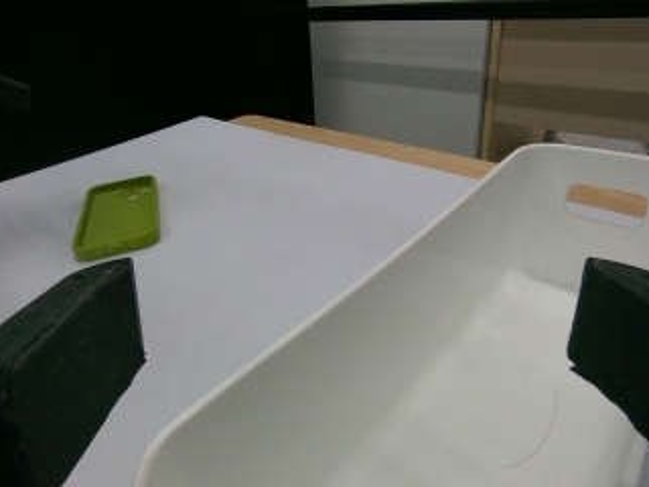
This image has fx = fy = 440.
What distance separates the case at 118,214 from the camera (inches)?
17.8 in from the camera.
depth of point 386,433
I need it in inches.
8.4 in or so.
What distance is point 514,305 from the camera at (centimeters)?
I'd estimate 28.5 cm.
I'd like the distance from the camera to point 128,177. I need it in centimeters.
Estimated at 54.3 cm.
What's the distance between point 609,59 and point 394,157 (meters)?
Best guess: 0.984 m.
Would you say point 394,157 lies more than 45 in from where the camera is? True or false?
false
